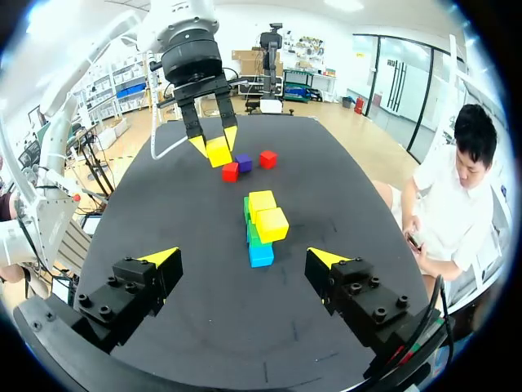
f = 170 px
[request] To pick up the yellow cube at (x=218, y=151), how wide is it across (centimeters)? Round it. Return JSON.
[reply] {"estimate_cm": 3}
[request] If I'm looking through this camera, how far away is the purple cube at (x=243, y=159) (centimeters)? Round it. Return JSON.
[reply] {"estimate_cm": 39}
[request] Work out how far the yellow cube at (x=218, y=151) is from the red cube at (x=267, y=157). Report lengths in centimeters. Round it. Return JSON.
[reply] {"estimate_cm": 18}
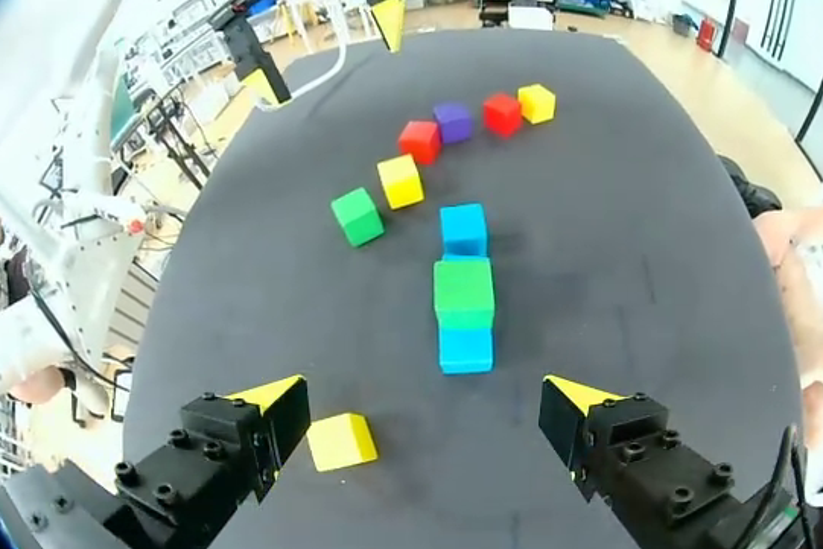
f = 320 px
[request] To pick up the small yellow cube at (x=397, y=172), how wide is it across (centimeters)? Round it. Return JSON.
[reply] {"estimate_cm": 3}
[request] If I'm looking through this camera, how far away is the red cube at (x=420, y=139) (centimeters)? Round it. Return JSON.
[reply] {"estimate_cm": 28}
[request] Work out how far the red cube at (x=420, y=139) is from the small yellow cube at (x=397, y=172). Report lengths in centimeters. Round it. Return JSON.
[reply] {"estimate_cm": 5}
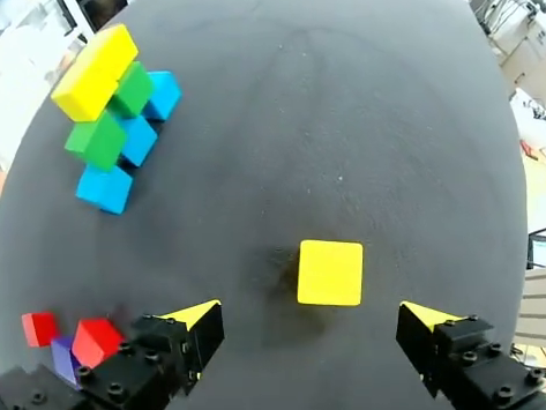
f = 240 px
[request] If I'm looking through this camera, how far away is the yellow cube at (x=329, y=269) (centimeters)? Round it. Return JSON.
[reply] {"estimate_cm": 11}
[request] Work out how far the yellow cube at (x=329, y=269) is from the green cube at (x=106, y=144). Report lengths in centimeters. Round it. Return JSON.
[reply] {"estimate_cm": 15}
